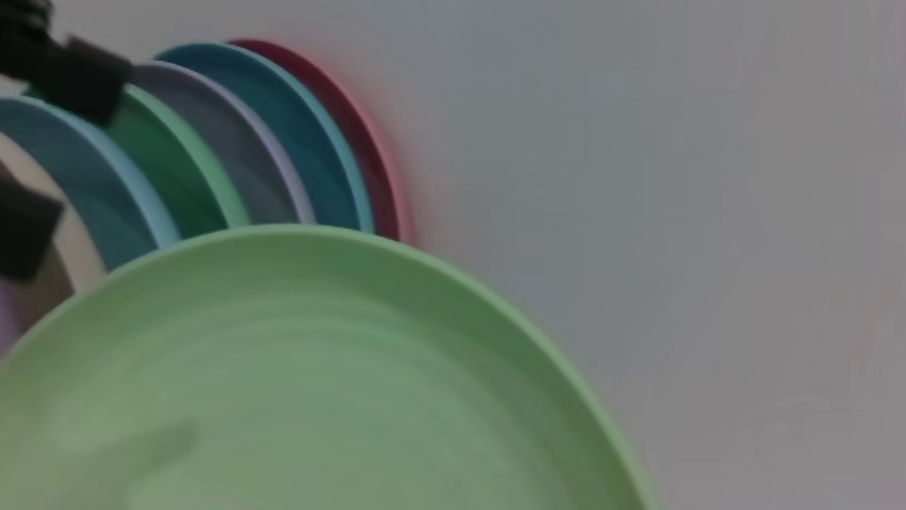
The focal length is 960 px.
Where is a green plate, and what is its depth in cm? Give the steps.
Location: (198, 194)
Edge pixels: (151, 182), (204, 143)
Span in pixels = √((204 - 151)² + (182 - 143)²) = 66 px
Real span ≈ 2.6 cm
Distance = focal length · real span / span in pixels = 960 · 2.6 / 66 = 37.8 cm
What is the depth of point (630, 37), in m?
0.41
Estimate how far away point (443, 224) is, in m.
0.48
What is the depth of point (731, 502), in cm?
43.5
